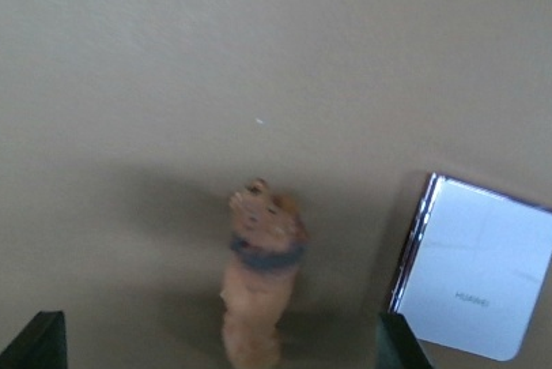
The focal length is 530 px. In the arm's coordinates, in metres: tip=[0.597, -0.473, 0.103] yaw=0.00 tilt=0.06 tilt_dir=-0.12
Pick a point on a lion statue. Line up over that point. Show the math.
Lion statue: pixel (260, 289)
Going straight down, the gripper lands at: (222, 225)
Offset right in the image ≈ 0.017 m
Offset up in the image ≈ -0.023 m
Image right, in the arm's axes = (cos(yaw), sin(yaw)) = (cos(0.00), sin(0.00)) = (1.000, 0.000)
Image up, in the arm's axes = (-sin(yaw), cos(yaw)) = (0.000, 1.000)
Move = offset right * image right + offset up * image up = 0.017 * (1.000, 0.000) + (-0.023) * (0.000, 1.000) = (0.017, -0.023) m
Goal = tip + move = (0.597, -0.473) + (0.017, -0.023) = (0.614, -0.496) m
Length of the move = sqrt(0.017^2 + (-0.023)^2) = 0.029 m
Already lined up (within 0.02 m)? 0.029 >= 0.02, so no
